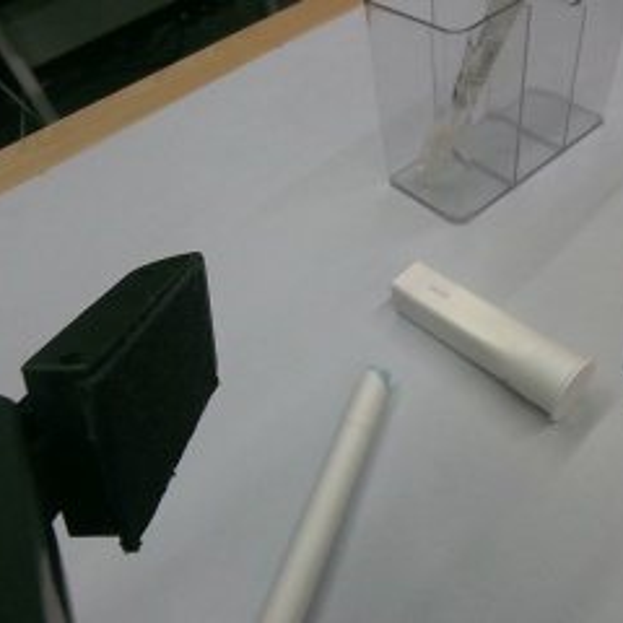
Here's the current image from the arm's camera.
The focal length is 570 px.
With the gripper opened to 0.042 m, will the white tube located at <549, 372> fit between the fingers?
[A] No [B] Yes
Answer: B
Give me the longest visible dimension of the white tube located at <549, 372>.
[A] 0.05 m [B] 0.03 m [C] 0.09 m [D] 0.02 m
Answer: C
